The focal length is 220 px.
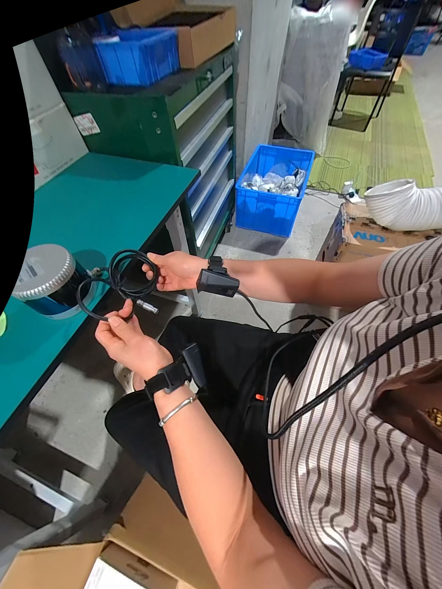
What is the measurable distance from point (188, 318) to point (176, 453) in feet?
1.289

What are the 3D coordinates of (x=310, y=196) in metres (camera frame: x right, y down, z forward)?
(0.739, -0.807, 1.786)

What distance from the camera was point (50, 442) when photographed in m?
0.885

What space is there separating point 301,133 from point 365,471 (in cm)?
278.8

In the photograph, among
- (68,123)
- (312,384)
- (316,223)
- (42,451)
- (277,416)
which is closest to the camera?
(312,384)

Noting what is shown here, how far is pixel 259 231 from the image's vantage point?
1559 millimetres

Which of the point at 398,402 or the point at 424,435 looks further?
the point at 398,402

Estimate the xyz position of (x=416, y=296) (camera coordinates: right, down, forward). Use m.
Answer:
(0.195, 0.002, 0.216)

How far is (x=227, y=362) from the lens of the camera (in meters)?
0.508

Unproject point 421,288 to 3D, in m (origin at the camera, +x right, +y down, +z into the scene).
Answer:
(0.198, -0.006, 0.213)

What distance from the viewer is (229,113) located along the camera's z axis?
3.394ft

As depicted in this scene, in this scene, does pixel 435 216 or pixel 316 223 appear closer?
pixel 435 216

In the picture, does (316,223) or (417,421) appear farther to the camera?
(316,223)

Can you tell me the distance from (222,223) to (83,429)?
1.306 metres

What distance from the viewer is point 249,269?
0.397 m

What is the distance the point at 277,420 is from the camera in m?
0.337

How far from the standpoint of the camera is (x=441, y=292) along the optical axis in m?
0.199

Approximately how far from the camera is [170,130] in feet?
2.019

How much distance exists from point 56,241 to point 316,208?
1.728 m

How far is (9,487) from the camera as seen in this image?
0.754 metres

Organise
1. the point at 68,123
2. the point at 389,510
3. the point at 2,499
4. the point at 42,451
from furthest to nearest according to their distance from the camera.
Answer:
the point at 42,451
the point at 2,499
the point at 68,123
the point at 389,510

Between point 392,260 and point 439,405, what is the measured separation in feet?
0.569

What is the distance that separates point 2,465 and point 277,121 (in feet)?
9.223
